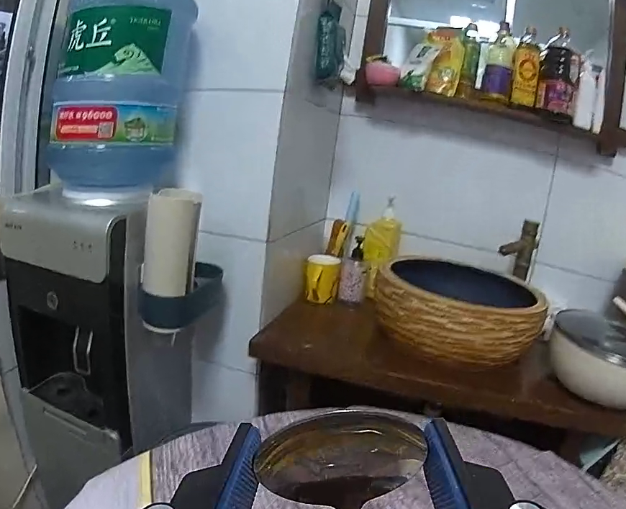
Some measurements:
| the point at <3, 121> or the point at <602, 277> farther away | The point at <602, 277>. |
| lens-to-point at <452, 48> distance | 95.8 centimeters. |
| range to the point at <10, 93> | 70.7 centimeters. |
